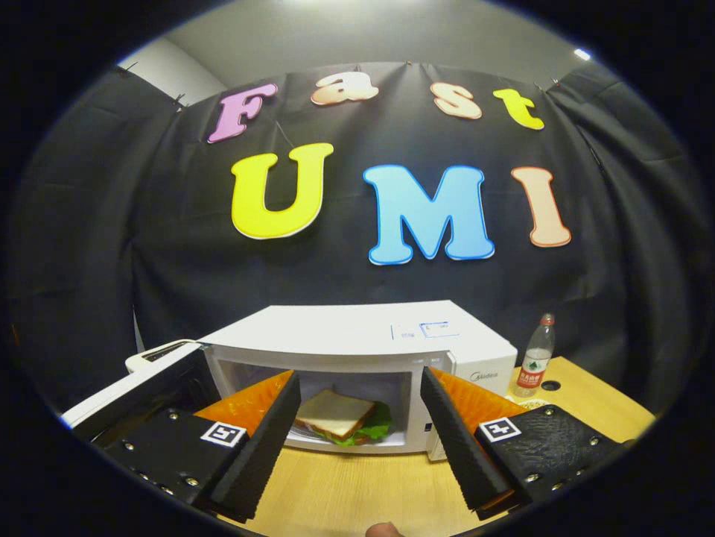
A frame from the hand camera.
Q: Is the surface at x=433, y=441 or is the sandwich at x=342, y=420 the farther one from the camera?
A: the sandwich at x=342, y=420
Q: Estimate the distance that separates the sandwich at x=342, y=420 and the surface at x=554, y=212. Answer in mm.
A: 840 mm
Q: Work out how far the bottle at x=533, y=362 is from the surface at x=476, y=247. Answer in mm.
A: 353 mm
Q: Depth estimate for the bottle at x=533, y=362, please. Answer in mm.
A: 365 mm
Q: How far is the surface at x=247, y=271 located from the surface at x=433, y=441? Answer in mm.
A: 607 mm
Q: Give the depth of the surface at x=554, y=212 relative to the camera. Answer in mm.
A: 550 mm
